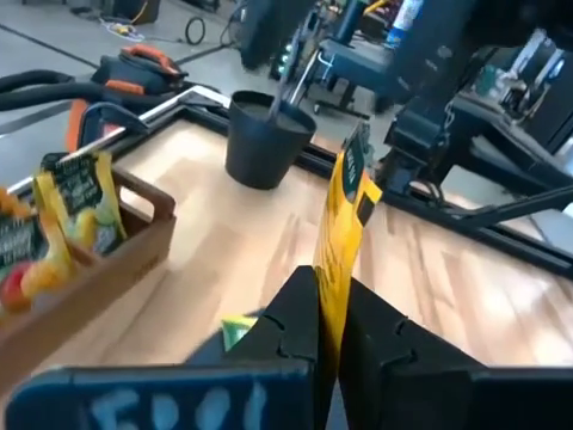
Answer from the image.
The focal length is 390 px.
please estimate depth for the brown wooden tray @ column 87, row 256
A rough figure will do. Roughly 27 cm from the viewpoint.
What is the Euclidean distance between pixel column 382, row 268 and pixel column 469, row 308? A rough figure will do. Roughly 12 cm in a straight line.
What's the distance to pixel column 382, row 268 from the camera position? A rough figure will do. Maybe 48 cm.
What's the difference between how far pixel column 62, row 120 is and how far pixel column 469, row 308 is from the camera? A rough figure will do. 161 cm, approximately.
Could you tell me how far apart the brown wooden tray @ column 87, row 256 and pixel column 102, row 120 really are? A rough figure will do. My estimate is 27 cm.
